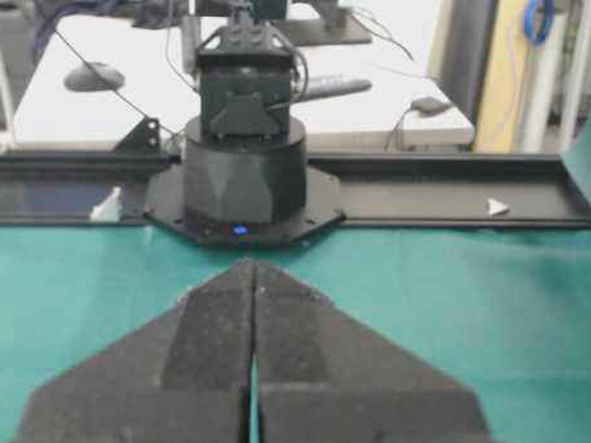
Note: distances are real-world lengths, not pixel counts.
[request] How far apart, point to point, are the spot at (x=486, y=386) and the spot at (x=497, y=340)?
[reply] That's roughly 61 mm.
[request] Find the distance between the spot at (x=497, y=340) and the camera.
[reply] Approximately 658 mm.
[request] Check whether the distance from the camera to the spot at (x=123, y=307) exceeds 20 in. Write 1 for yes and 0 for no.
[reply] 1
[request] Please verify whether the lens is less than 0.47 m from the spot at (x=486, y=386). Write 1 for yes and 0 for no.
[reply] 0
